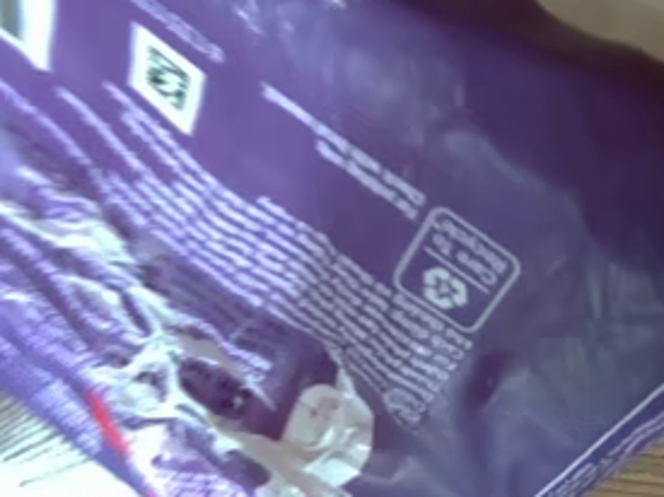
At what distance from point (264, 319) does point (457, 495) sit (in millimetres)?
32

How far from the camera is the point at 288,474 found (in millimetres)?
105

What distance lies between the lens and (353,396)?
0.300 ft

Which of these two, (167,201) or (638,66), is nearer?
(638,66)

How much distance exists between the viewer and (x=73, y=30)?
0.09 m

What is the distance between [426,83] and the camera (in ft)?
0.24

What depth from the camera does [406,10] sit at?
0.07m

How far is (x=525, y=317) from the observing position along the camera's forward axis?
0.252 ft

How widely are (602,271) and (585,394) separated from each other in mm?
15

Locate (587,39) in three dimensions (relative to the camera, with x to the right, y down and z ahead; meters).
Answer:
(0.024, -0.020, 0.072)

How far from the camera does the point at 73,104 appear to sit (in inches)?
3.60

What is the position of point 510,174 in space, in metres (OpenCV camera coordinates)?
(0.017, -0.007, 0.071)

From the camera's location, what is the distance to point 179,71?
0.08 meters

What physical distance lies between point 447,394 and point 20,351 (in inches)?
2.86

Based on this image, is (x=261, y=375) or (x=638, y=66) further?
(x=261, y=375)

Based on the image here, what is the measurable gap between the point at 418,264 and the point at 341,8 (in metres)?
0.03

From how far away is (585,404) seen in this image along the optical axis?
7.9 cm

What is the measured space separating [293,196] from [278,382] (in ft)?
0.08

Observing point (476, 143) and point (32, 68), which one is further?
point (32, 68)

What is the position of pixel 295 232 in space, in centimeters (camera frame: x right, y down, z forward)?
(-0.3, -0.2, 8.4)

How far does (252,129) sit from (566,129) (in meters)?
0.03
